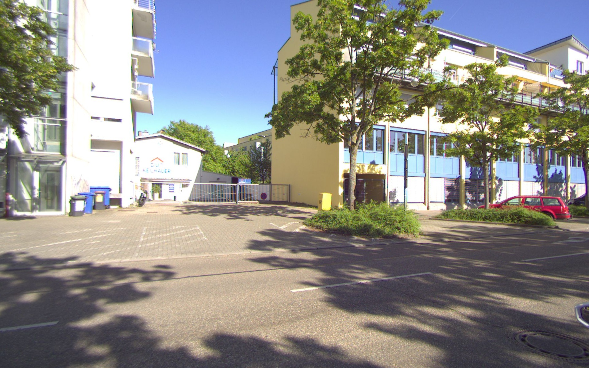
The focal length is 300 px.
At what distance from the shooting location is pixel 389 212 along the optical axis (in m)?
11.4

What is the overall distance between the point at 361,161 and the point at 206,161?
33393 mm

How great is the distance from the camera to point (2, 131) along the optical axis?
44.6 ft

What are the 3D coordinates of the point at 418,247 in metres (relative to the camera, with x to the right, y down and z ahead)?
(3.63, 1.75, 8.99)

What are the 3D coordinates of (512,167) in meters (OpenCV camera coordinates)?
(20.51, -1.69, 28.70)

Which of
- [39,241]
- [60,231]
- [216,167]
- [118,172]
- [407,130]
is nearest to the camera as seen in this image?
[39,241]

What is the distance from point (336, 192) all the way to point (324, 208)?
252 inches

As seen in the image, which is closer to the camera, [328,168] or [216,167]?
[328,168]

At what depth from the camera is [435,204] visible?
2418cm

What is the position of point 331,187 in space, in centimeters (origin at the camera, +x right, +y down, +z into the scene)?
(243, 9, 2110)

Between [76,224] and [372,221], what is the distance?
10.9 meters

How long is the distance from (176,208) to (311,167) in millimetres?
10607

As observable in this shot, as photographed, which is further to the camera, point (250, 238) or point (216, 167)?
point (216, 167)

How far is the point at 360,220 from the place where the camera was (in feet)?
37.3

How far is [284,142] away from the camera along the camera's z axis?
29458mm

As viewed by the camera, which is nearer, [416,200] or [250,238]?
[250,238]

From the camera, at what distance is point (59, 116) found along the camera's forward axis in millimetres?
14313

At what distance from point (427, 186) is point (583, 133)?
944 cm

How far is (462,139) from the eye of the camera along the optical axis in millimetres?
17430

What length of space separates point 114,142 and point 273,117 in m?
12.8

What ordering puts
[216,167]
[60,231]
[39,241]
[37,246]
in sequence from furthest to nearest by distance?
[216,167], [60,231], [39,241], [37,246]

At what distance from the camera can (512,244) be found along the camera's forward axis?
9.48 metres

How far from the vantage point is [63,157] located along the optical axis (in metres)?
14.3
